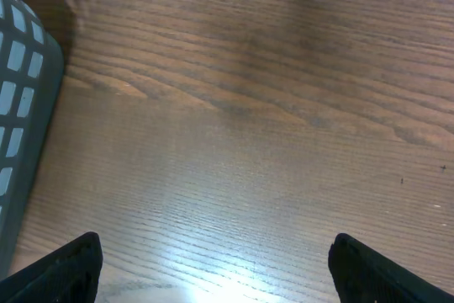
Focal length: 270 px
- Estimate the straight-line distance from the gripper tips to the grey lattice basket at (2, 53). Use inches. Tell me briefly.
- 8.4 in in a straight line.
